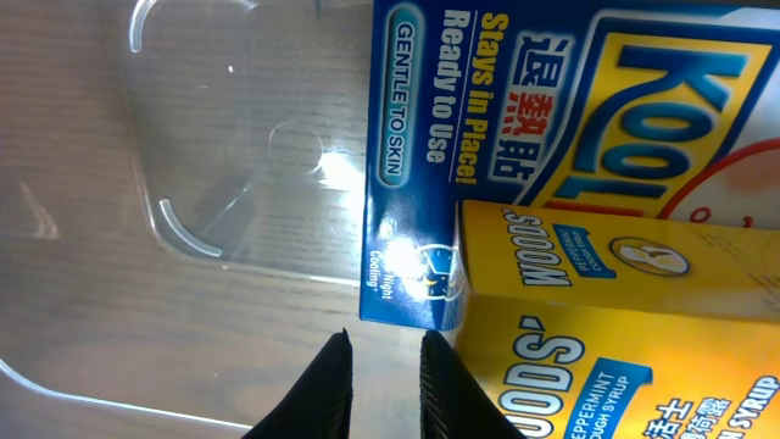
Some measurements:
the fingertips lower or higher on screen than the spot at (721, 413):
Higher.
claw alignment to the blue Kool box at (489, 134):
Right: 1.0 inches, up: 1.9 inches.
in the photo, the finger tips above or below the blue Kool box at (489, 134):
Below.
